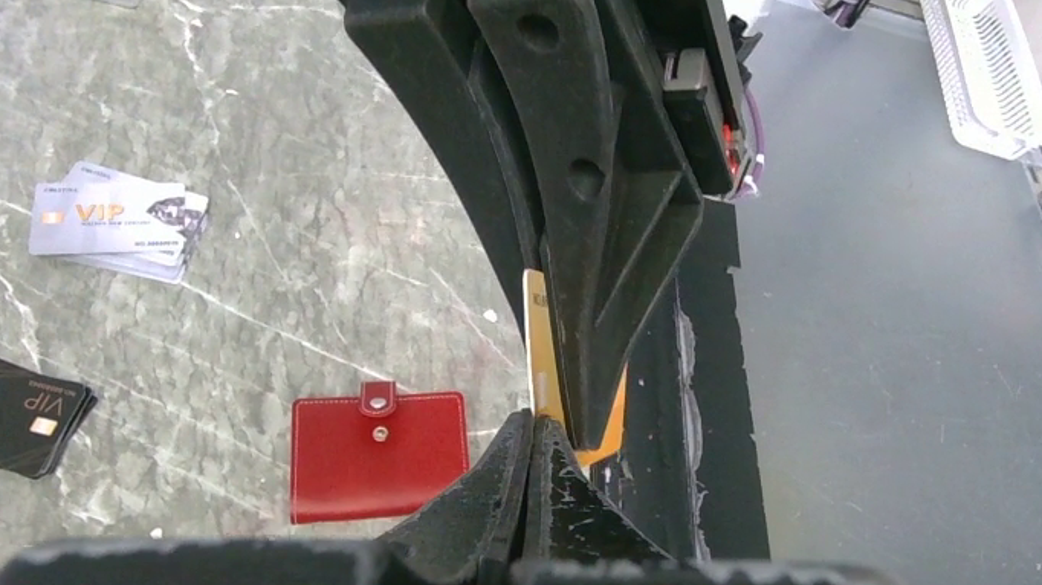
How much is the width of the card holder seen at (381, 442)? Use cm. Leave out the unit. 10.4
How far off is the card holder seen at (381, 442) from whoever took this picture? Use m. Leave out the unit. 0.405
